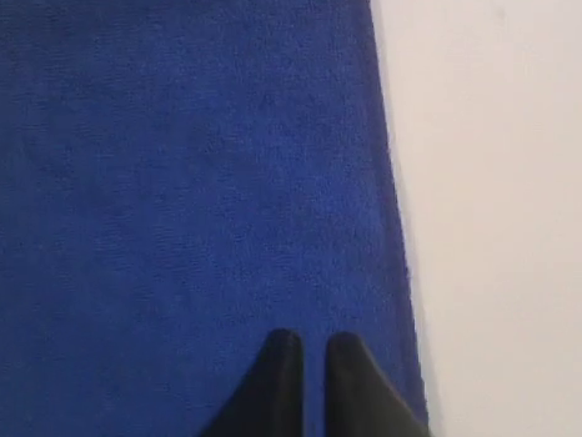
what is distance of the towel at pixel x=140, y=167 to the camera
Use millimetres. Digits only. 188
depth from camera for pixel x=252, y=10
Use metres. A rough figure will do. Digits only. 0.18
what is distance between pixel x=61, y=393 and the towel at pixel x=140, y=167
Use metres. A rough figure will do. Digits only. 0.07
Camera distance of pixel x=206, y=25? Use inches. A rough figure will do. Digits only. 7
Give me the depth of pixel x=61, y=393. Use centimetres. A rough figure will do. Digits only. 19
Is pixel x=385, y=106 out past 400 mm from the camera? nope
